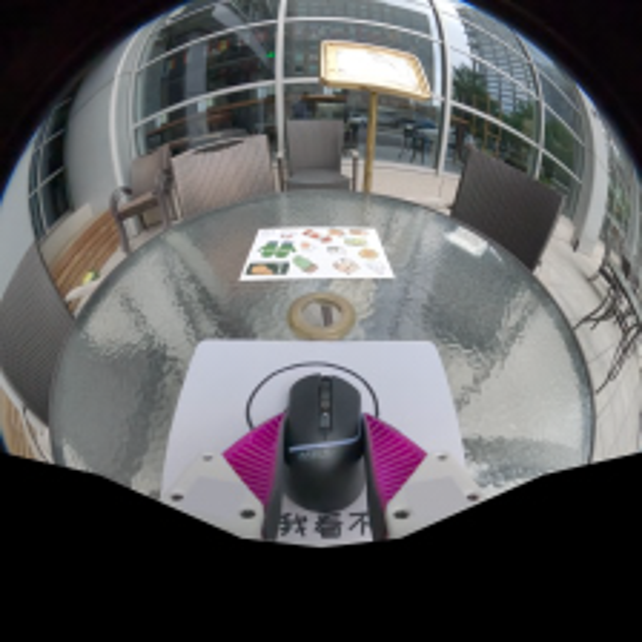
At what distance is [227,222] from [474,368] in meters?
0.508

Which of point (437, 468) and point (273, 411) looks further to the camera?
point (273, 411)

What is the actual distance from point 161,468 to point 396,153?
3137 millimetres

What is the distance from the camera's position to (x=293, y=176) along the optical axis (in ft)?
6.100

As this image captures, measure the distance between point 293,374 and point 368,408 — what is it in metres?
0.077

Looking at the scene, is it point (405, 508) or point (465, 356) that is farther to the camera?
point (465, 356)

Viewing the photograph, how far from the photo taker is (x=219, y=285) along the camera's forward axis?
1.087ft

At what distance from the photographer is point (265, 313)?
29.2cm

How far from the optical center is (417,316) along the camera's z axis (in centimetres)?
28.8

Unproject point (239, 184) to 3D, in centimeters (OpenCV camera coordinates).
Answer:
(-39.7, -65.3, 103.7)

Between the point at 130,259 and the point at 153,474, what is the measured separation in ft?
1.469

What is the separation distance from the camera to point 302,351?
25.2cm

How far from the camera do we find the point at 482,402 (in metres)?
0.206

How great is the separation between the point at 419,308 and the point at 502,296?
16.7 cm

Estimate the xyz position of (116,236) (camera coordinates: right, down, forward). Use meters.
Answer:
(-2.425, -0.988, 2.047)

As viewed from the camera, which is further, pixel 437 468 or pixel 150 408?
pixel 150 408

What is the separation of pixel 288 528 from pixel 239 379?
146 mm

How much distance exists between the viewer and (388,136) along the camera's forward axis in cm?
216.1

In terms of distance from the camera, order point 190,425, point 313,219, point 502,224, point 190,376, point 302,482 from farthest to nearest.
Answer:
1. point 502,224
2. point 313,219
3. point 190,376
4. point 190,425
5. point 302,482

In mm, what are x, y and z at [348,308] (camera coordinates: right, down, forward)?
(31, -14, 295)

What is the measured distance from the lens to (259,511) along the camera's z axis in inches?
2.52

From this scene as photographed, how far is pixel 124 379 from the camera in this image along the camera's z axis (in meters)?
0.220

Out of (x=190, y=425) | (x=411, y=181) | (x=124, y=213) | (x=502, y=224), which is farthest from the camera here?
(x=411, y=181)
